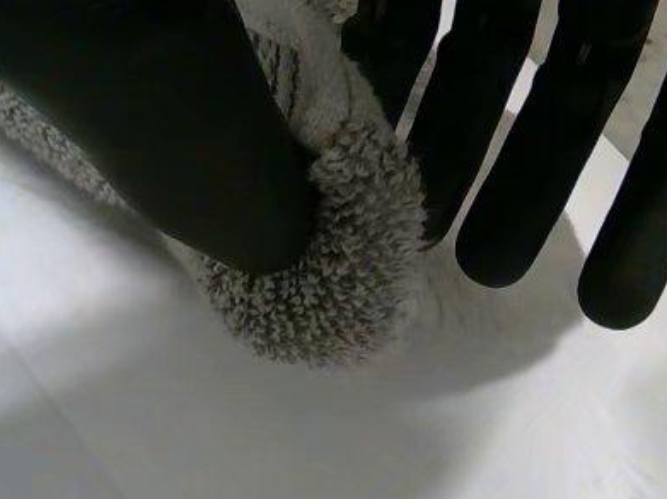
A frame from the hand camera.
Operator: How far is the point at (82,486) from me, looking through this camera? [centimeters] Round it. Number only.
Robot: 13
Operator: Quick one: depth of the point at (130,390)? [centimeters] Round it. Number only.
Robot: 15
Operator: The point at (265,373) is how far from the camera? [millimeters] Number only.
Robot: 170
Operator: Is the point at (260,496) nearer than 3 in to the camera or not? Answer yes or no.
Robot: No.
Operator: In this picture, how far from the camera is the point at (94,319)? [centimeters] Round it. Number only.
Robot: 16
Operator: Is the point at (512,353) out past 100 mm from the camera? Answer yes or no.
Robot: Yes.
